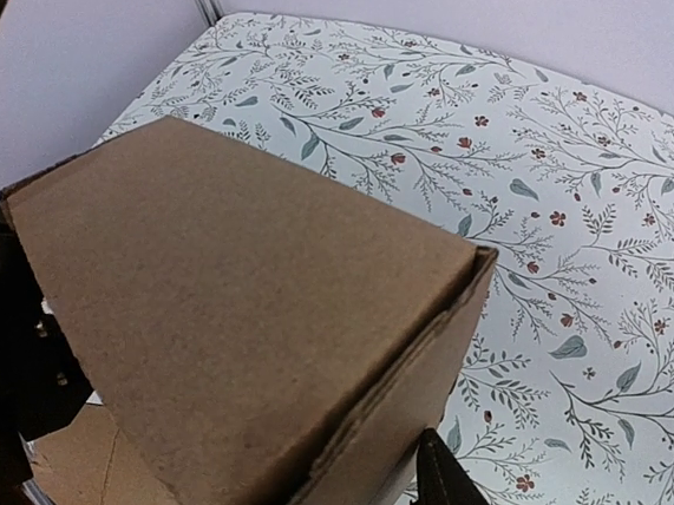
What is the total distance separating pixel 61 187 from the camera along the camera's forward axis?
0.080 metres

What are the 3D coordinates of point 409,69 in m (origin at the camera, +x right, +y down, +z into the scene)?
(0.091, -0.233, 0.469)

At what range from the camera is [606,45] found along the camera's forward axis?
36.6cm

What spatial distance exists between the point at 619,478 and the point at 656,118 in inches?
16.45

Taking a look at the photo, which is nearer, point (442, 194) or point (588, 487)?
point (588, 487)

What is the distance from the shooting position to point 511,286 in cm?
32.1

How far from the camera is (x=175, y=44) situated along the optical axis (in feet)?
2.060

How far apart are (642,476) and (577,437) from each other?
7.3cm

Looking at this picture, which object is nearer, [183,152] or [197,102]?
[183,152]

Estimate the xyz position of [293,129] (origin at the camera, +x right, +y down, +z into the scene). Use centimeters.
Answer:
(-5.1, -14.2, 45.0)

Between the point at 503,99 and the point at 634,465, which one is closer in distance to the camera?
the point at 634,465

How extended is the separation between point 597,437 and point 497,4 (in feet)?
1.591

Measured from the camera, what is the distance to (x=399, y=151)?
408 millimetres

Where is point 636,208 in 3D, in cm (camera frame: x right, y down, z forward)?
(30.4, -4.3, 32.8)

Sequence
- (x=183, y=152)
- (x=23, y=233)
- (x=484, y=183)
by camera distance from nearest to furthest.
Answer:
1. (x=23, y=233)
2. (x=183, y=152)
3. (x=484, y=183)

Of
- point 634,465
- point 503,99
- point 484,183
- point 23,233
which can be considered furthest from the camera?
point 503,99

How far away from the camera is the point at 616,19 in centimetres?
33.0

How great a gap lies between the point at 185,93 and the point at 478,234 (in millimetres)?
449

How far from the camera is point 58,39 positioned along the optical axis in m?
0.433

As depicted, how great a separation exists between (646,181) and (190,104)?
22.89 inches

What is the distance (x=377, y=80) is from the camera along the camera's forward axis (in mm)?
467

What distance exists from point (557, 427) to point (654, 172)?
0.298 m

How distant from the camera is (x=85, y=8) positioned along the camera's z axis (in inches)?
17.57
